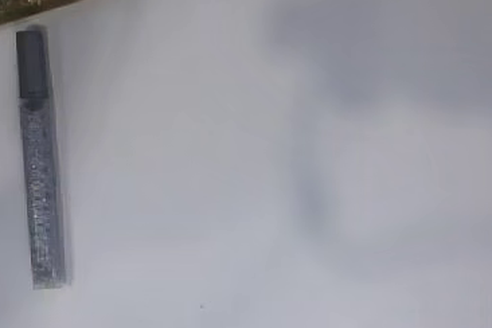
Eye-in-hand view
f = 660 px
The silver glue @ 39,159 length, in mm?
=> Approximately 132 mm.
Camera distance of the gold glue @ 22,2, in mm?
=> Approximately 329 mm.
